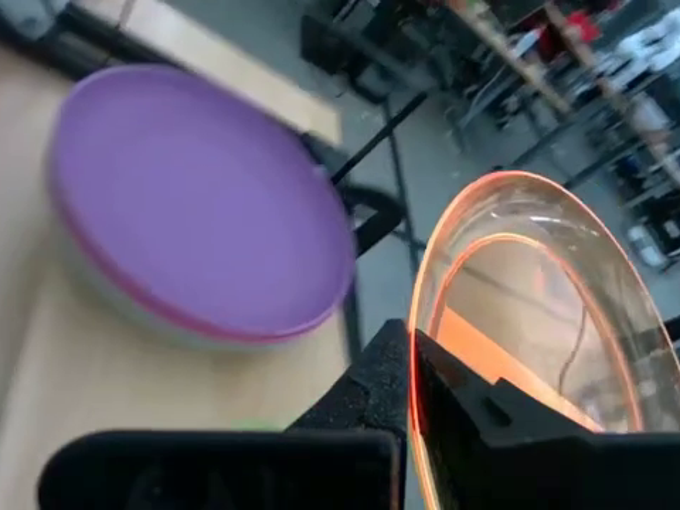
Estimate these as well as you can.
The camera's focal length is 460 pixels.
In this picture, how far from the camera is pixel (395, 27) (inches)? It's roughly 97.5 inches from the lens.
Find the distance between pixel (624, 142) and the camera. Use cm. It's 338.4 centimetres away.
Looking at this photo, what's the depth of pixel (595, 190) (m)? 4.563 metres, roughly.
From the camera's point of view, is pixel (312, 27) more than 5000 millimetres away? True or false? false
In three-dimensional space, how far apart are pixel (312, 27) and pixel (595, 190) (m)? That's roughly 3.453 metres.
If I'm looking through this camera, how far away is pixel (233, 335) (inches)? Roughly 9.1 inches from the viewpoint.
